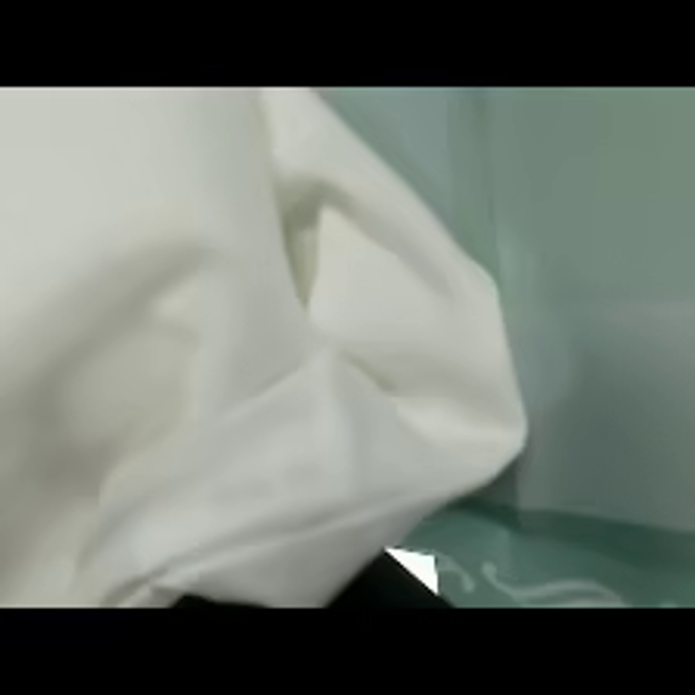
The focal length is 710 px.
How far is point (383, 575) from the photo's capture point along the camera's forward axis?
0.14 m
